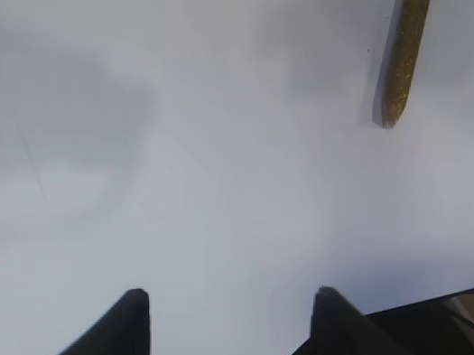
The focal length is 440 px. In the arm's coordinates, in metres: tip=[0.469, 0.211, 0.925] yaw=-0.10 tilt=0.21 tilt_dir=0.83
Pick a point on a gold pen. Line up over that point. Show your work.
Gold pen: pixel (404, 63)
Where the gripper would land: (194, 204)
Offset right in the image ~ 0.121 m
Offset up in the image ~ 0.084 m
Image right, in the arm's axes = (cos(yaw), sin(yaw)) = (cos(-0.10), sin(-0.10)) = (0.995, -0.100)
Image up, in the arm's axes = (-sin(yaw), cos(yaw)) = (0.100, 0.995)
Move = offset right * image right + offset up * image up = 0.121 * (0.995, -0.100) + 0.084 * (0.100, 0.995) = (0.129, 0.071) m
Goal = tip + move = (0.469, 0.211) + (0.129, 0.071) = (0.598, 0.282) m
Distance to move = sqrt(0.129**2 + 0.071**2) = 0.147 m
Lined up already (within 0.02 m)? 0.147 >= 0.02, so no
